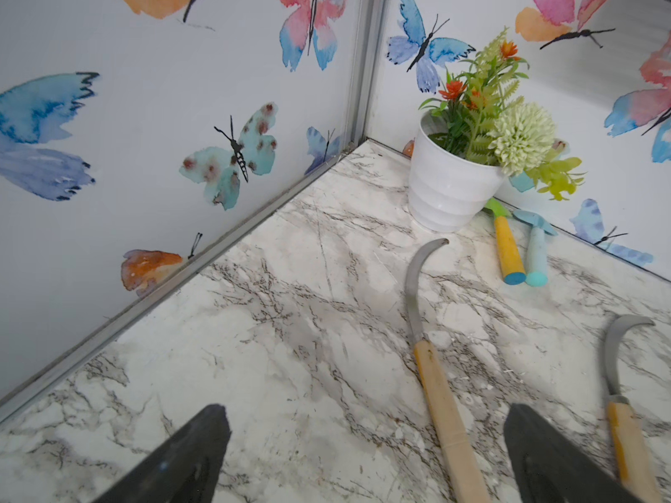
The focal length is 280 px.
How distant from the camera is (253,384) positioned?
0.821 ft

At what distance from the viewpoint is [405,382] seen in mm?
257

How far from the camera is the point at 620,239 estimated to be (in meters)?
0.415

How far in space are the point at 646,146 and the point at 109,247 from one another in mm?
654

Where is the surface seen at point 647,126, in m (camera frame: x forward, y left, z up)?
(0.337, -0.414, 0.156)

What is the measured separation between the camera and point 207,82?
0.997 feet

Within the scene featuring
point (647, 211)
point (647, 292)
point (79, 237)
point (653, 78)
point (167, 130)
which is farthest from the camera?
point (647, 211)

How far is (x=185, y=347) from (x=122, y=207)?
13.8 cm

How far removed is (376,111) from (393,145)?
0.066m

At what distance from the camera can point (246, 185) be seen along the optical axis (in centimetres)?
40.8

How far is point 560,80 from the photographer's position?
365 mm

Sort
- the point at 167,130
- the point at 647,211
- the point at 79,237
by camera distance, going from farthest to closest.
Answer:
the point at 647,211 → the point at 167,130 → the point at 79,237

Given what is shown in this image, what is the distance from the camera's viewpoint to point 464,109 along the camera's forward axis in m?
0.302

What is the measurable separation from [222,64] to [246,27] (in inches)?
1.83

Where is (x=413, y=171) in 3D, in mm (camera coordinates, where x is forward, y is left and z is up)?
(360, -103, 97)

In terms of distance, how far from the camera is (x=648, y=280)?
14.46 inches

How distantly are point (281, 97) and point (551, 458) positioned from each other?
42.4 centimetres

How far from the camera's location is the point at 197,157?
330 millimetres

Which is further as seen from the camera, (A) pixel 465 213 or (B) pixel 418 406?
(A) pixel 465 213

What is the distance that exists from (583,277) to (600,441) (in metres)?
0.208

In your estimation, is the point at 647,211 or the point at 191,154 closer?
the point at 191,154

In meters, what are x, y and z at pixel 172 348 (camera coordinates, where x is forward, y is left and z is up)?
(0.264, 0.142, -0.081)

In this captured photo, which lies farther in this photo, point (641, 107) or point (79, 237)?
point (641, 107)
